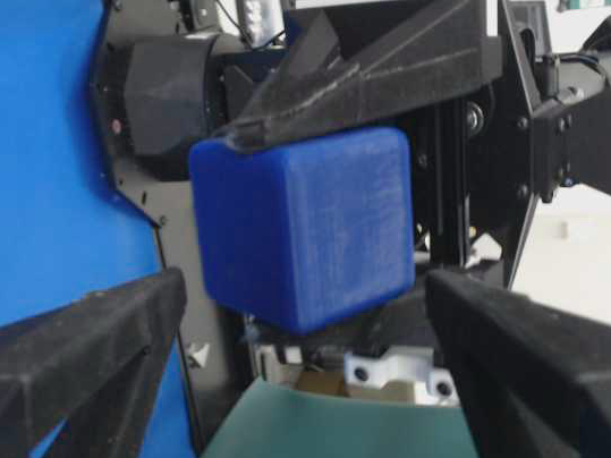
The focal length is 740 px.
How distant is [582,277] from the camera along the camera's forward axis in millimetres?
2995

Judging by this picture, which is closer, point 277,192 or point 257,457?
point 277,192

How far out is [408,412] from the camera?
852 mm

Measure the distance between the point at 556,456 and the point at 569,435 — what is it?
21mm

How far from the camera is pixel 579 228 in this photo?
9.725 ft

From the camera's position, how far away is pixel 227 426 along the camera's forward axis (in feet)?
2.672

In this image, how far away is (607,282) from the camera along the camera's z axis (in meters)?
2.965

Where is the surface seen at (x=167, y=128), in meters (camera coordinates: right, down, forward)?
(-0.114, -0.083, 0.613)

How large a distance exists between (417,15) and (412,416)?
730 millimetres

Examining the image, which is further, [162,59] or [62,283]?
[162,59]

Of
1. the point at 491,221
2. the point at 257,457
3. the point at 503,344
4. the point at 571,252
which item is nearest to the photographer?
the point at 503,344

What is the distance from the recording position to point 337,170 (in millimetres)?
146

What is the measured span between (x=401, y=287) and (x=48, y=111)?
0.446m

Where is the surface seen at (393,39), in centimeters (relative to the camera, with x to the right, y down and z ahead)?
(2.0, -4.2, 16.4)

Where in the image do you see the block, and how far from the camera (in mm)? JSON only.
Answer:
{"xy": [304, 228], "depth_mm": 143}

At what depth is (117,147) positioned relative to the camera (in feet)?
1.973

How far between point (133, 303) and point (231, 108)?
0.513 metres

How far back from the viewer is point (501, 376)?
117 millimetres
